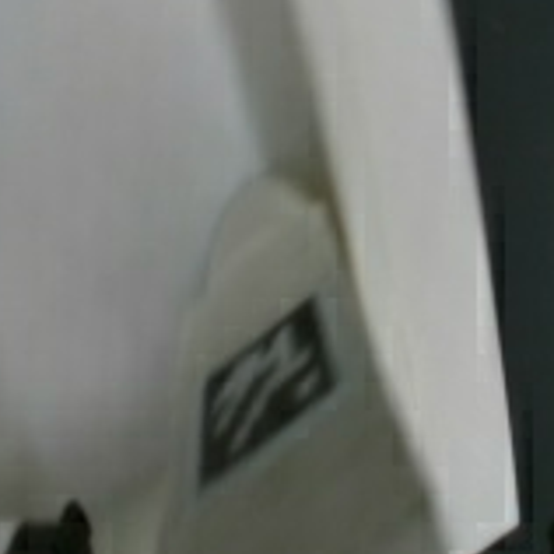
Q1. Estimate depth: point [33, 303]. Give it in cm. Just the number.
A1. 14.2

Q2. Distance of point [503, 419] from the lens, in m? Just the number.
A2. 0.129

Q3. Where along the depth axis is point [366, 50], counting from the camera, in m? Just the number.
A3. 0.110

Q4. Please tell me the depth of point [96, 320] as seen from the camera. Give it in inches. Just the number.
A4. 5.7

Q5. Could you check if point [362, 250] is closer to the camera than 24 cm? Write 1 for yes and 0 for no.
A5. 1

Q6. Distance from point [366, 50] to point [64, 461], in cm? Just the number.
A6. 10.0

